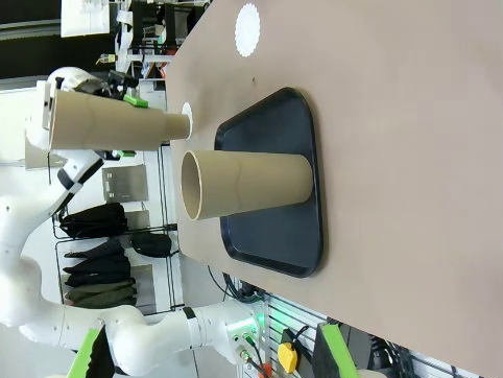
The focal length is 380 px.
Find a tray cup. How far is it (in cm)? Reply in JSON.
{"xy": [247, 184], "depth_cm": 44.2}
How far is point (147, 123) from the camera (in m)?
0.532
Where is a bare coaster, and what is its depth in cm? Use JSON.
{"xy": [248, 29], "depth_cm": 59.2}
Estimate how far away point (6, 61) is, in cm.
364.9
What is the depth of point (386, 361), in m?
0.516
